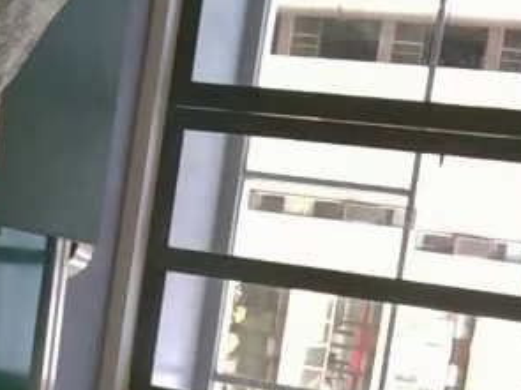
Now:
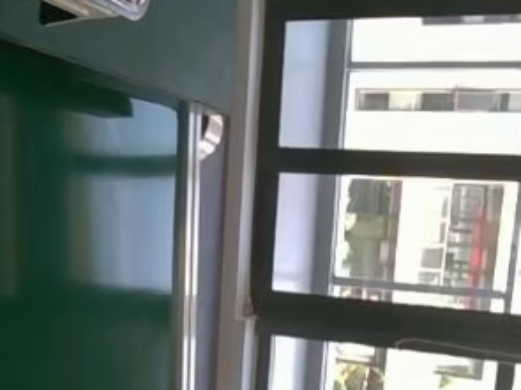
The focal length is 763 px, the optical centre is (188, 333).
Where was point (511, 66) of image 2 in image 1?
[391, 191]
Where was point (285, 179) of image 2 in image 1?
[172, 276]
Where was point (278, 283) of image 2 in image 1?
[158, 377]
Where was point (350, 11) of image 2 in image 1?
[245, 128]
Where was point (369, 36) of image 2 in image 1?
[264, 150]
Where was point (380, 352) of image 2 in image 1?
out of view
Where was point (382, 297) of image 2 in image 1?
out of view
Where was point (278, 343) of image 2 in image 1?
out of view
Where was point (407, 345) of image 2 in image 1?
out of view
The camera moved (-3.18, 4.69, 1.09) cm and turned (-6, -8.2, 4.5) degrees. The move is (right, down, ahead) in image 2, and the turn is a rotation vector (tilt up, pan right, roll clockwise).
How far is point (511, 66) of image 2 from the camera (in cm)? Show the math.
In image 1: (391, 191)
Lens distortion: small
Without the rotation = (391, 191) rotated by (6, 8.2, -4.5) degrees = (505, 75)
Parallax in y = 75 - 66 = 9 px, too small to triangulate
Depth by eye: about 227.8 cm
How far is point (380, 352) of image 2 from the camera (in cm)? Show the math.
In image 1: out of view, so can't triangulate
Depth by eye: about 260.6 cm
